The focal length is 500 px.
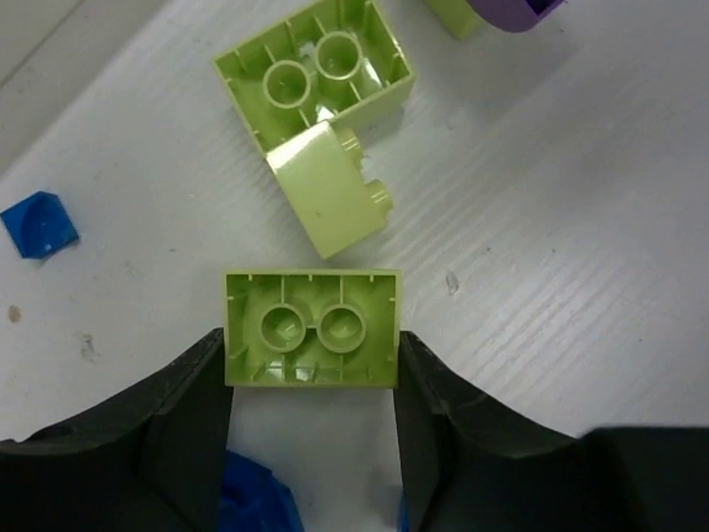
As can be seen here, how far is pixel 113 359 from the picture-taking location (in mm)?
159

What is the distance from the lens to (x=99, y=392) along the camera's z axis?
6.24 inches

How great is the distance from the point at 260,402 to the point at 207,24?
0.122 metres

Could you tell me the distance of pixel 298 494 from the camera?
158 mm

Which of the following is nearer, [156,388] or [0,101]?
[156,388]

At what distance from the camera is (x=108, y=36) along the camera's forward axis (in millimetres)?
159

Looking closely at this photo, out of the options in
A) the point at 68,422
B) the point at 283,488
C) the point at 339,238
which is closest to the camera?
the point at 68,422

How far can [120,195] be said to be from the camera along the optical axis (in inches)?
6.25

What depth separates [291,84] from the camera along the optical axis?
0.143 meters

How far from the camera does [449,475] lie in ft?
0.226

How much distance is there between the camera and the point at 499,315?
15.8 centimetres

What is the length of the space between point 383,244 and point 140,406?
9.2 cm

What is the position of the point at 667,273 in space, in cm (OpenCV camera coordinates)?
(10.0, 0.2, 15.8)

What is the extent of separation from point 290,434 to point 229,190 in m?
0.081

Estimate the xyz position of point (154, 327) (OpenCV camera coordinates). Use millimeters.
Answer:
(-65, 20, 159)

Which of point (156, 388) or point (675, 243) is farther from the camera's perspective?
point (675, 243)

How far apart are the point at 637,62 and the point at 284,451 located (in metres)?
0.167

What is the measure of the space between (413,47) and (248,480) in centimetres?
14.4

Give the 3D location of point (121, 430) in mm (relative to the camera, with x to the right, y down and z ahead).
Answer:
(-35, 25, 72)

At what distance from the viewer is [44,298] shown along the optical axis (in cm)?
15.9

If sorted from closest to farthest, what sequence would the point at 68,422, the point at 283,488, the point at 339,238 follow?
1. the point at 68,422
2. the point at 339,238
3. the point at 283,488
